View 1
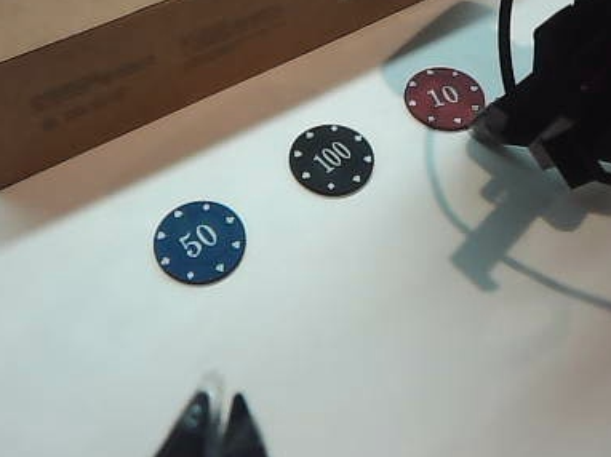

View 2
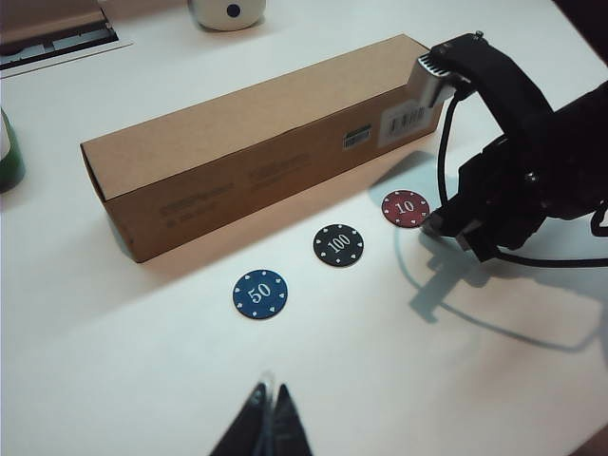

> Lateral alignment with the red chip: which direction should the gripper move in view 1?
right
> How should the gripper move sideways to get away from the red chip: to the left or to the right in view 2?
left
